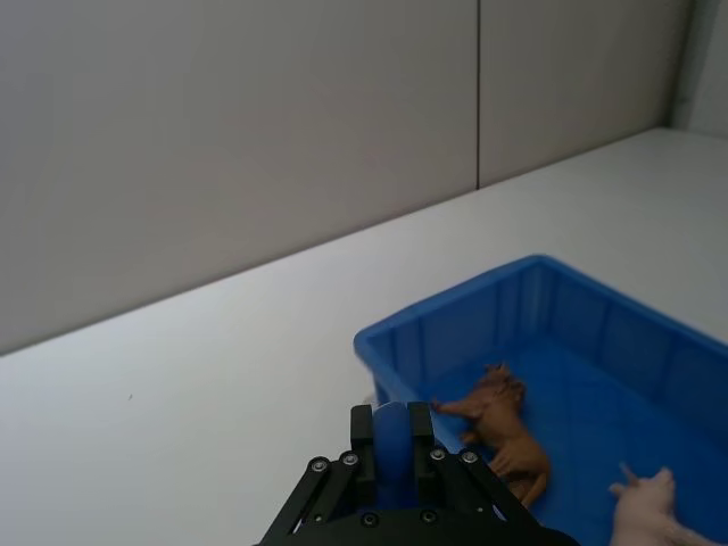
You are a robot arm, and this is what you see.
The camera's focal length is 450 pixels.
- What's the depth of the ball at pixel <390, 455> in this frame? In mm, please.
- approx. 156 millimeters
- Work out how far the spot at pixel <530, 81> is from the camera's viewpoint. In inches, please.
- approx. 24.6 inches
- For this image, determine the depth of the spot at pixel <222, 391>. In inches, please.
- approx. 13.9 inches
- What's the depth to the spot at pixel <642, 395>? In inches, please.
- approx. 11.9 inches
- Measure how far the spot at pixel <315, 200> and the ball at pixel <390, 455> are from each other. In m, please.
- approx. 0.410 meters
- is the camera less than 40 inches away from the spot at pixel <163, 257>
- yes
